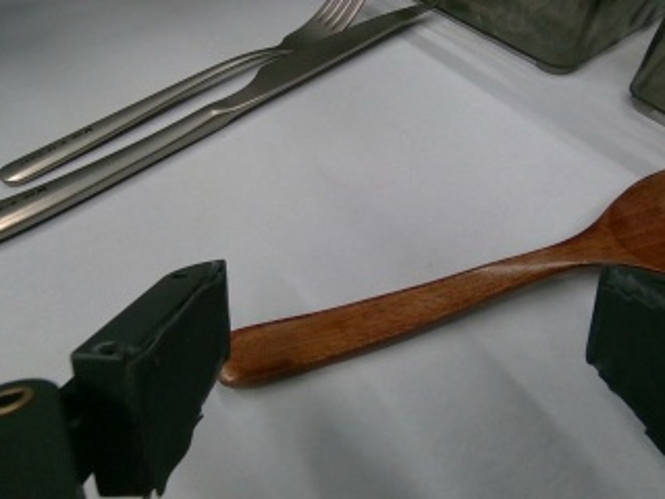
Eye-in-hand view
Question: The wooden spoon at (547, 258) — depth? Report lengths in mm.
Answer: about 125 mm

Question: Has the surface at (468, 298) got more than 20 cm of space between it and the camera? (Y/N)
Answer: N

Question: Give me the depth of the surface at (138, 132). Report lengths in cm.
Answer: about 19.5 cm

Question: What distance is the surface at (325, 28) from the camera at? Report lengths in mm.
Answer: about 226 mm

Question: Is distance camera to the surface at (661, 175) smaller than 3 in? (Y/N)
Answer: N

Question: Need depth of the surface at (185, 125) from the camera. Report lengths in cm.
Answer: about 18.6 cm

